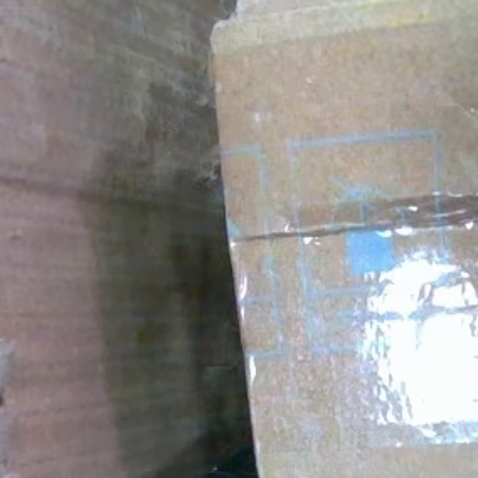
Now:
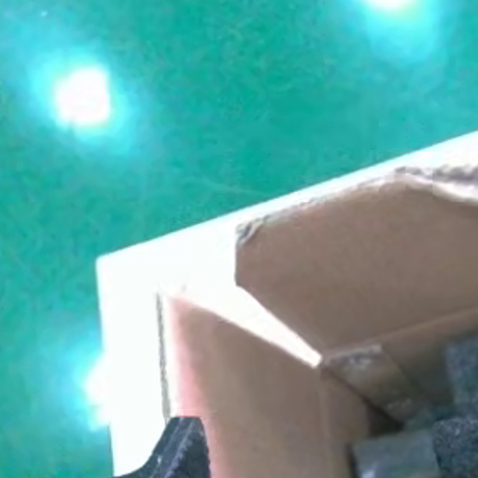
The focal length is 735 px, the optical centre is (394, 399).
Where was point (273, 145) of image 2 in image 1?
out of view
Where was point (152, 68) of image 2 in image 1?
out of view
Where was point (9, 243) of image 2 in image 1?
out of view
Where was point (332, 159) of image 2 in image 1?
out of view
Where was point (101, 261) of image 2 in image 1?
out of view
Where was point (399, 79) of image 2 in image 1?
out of view
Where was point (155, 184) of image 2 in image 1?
out of view
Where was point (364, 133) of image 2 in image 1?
out of view
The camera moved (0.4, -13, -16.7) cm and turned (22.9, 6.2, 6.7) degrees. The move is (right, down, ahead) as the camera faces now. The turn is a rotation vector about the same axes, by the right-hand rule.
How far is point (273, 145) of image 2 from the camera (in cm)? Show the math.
Same point in image 1: out of view, so can't triangulate
Depth: about 48.9 cm
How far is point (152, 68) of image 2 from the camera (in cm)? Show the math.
Same point in image 1: out of view, so can't triangulate
Depth: about 52.0 cm
